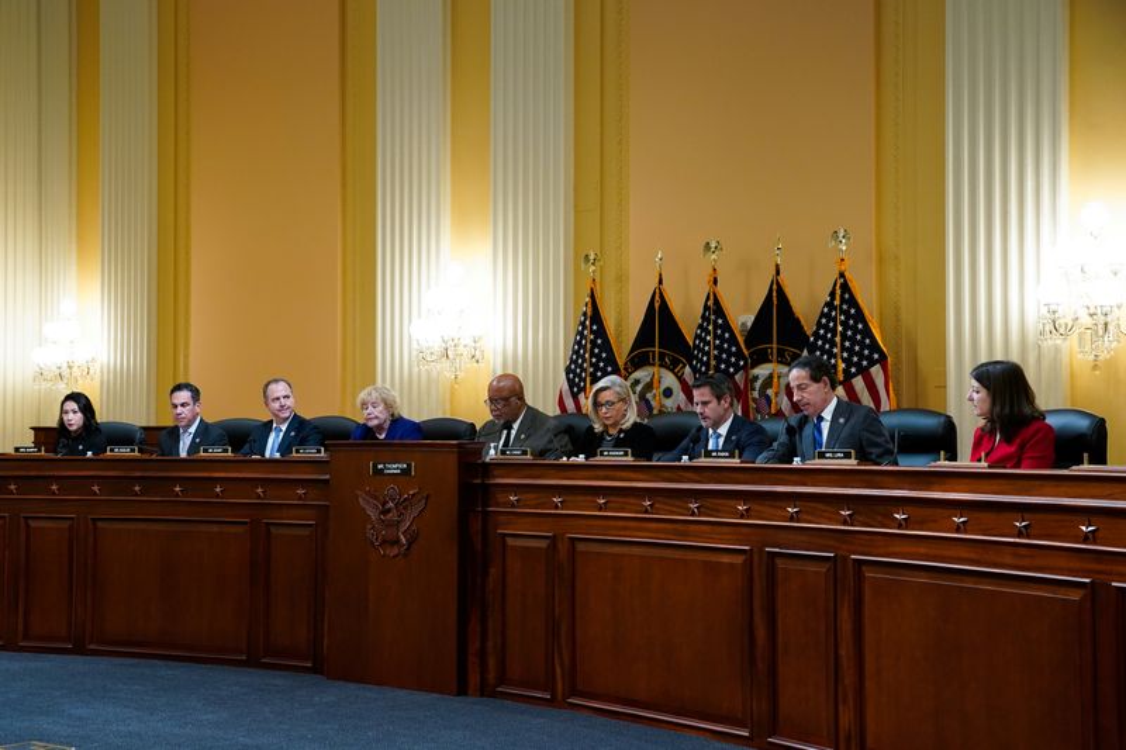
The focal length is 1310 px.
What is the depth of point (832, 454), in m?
4.363
